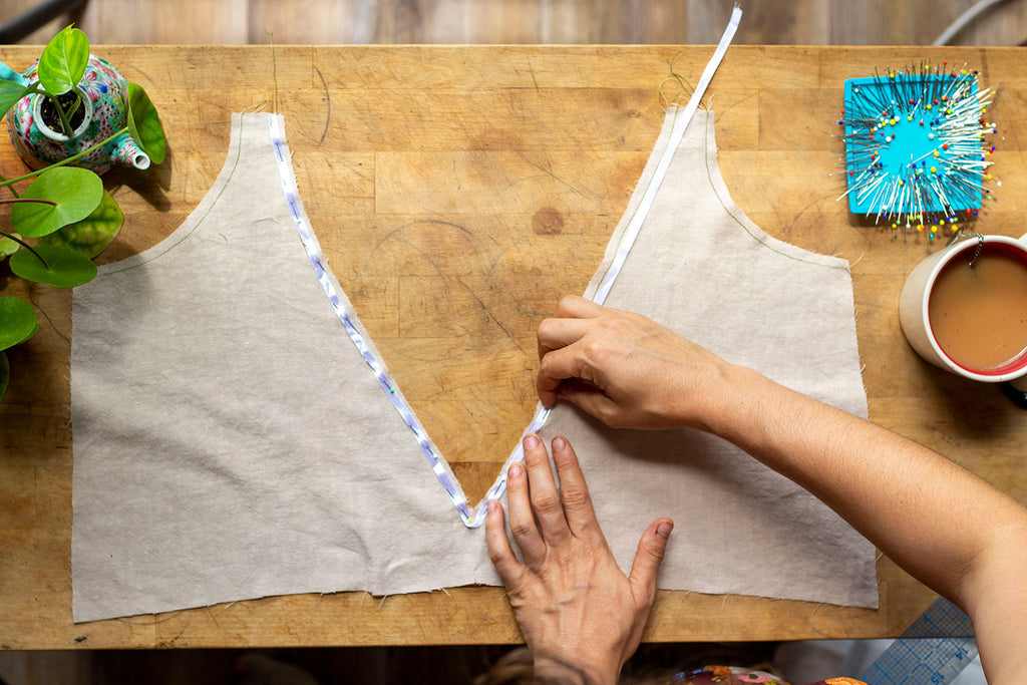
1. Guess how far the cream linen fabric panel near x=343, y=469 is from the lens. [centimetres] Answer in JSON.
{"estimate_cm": 57.7}
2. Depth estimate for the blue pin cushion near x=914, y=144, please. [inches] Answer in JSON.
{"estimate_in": 23.0}
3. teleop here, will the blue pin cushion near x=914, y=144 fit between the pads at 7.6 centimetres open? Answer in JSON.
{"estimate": false}
